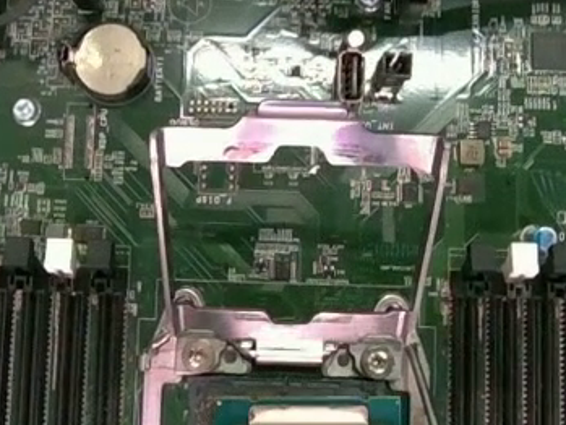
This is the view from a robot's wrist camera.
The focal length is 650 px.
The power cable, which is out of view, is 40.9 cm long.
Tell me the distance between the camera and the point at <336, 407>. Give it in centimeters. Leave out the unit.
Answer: 15.4
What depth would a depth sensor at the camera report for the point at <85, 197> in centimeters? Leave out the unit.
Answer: 17.5
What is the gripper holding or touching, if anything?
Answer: Nothing; no gripper is visible.
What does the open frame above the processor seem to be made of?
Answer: It seems to be made of shiny metal.
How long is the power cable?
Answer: The power cable is 40.9 cm long.
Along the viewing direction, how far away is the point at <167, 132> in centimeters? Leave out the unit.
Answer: 12.9
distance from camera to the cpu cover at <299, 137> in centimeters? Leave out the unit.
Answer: 13.0
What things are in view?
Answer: Green circuit board, coin cell battery, open metal frame, processor, memory slots, screws, USB port
